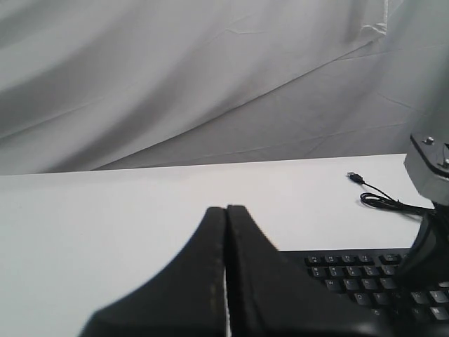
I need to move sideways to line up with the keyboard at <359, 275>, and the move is 10.5cm to the right.
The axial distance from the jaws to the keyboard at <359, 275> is 12.1cm.
